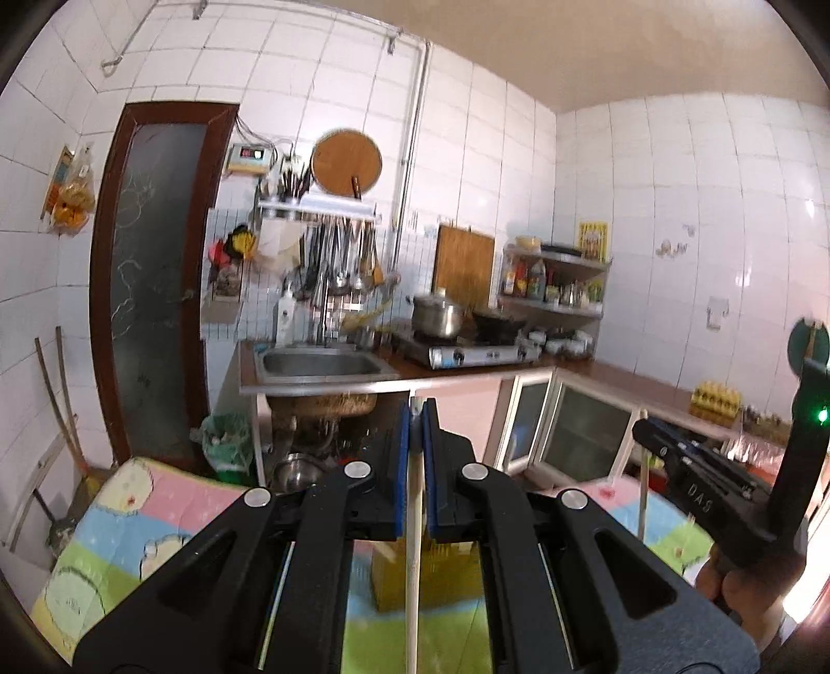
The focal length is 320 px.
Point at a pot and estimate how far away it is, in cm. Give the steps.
Pixel: (436, 317)
Opposite edges: (412, 319), (464, 310)
Apparent size = sqrt((464 - 412)**2 + (319 - 310)**2) = 53 px
Actual size ~ 24.1 cm
Distance from the camera = focal length * actual size / apparent size = 320 * 24.1 / 53 = 145.5 cm
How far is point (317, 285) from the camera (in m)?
1.413
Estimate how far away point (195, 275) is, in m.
1.189
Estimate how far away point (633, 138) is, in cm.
158.5
